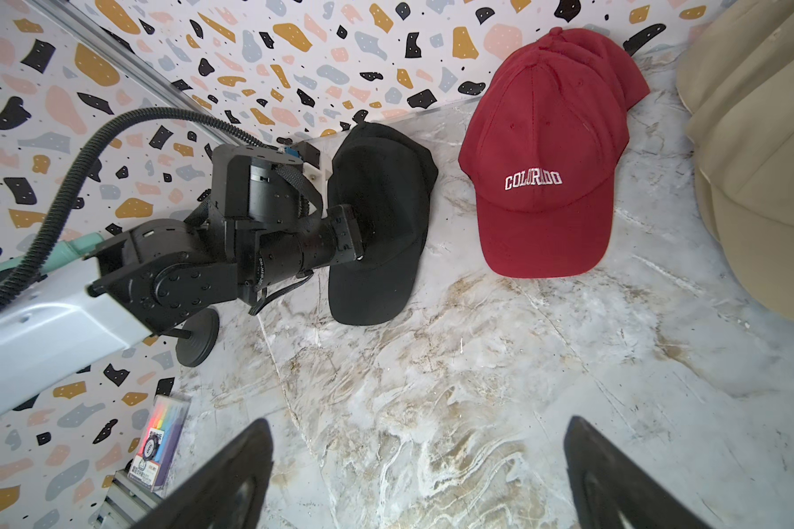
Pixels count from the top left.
- the red cap near column 548, row 135 lateral side: right
- camera range to the red cap near column 548, row 135: 339 millimeters
- gripper advance to level with the black cap near column 382, row 180: 399 millimeters
- left or right the black cap near column 382, row 180: left
- the red cap near column 548, row 135 height off gripper centerline, wrist view: 59 millimeters up
